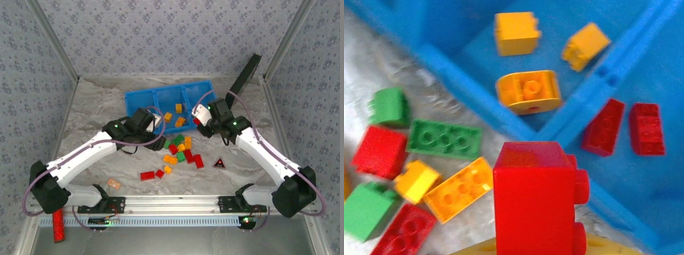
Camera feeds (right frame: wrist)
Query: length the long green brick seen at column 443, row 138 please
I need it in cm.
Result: 6.7 centimeters
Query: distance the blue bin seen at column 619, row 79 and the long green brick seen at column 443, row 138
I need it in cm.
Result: 17.0 centimeters
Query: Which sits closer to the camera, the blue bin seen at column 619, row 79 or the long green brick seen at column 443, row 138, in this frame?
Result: The blue bin
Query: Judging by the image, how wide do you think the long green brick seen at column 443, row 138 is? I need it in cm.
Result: 3.3 centimeters
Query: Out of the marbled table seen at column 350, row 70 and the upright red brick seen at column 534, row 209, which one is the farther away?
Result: The marbled table
